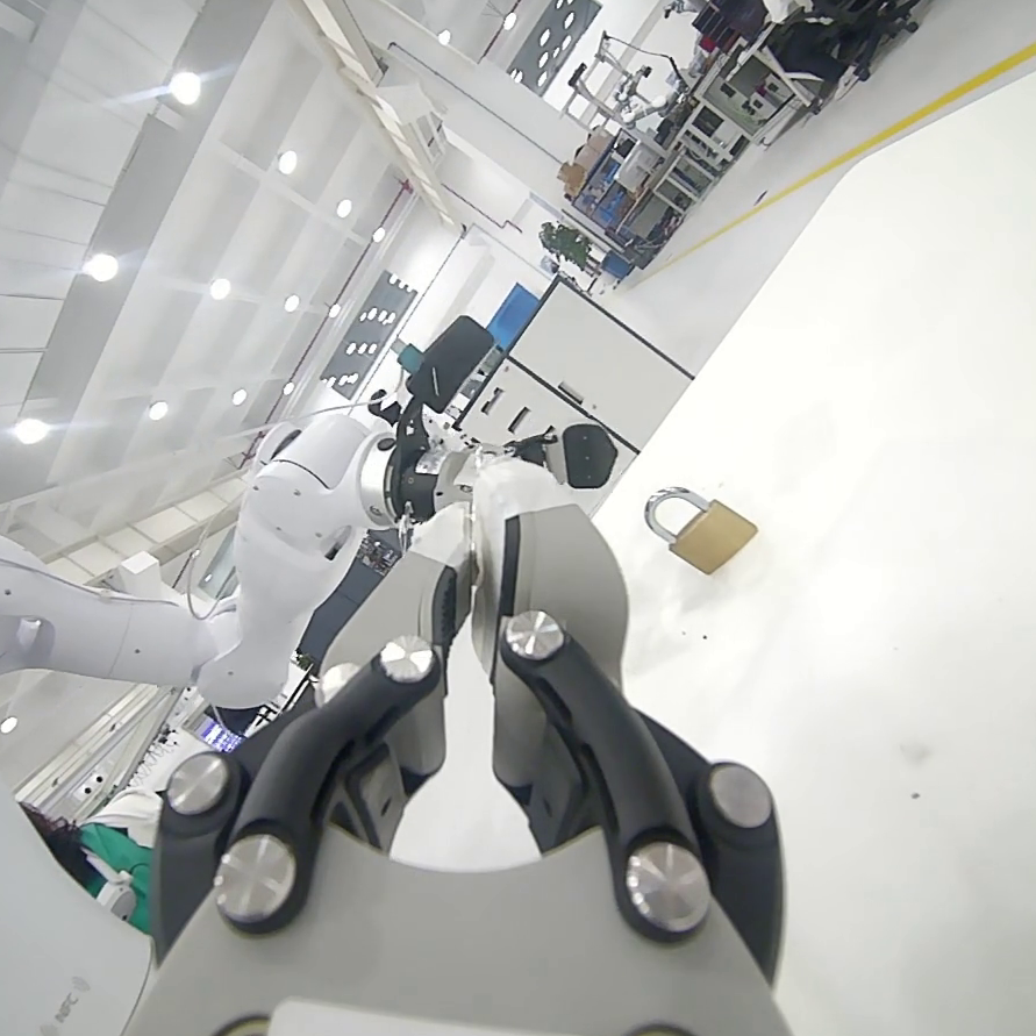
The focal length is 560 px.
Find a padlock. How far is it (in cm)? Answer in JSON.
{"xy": [717, 531], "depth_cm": 35.4}
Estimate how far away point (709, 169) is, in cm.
593.1
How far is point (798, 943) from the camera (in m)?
0.18
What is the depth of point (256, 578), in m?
0.48
